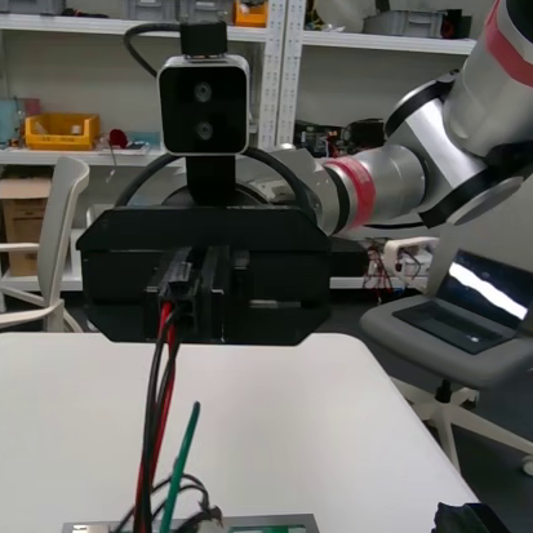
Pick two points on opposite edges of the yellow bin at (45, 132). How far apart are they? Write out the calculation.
Actual size ≈ 37.6 cm
Edge pixels: (26, 131), (98, 131)
Apparent size = 98 - 26 = 72 px
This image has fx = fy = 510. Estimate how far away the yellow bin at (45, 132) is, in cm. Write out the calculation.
Depth = focal length × actual size / apparent size = 510 × 37.6 / 72 = 266.3 cm
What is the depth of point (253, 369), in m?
0.887
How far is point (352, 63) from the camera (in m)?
2.806
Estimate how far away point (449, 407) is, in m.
1.758
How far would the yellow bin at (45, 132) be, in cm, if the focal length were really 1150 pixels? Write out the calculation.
Depth = focal length × actual size / apparent size = 1150 × 37.6 / 72 = 600.6 cm
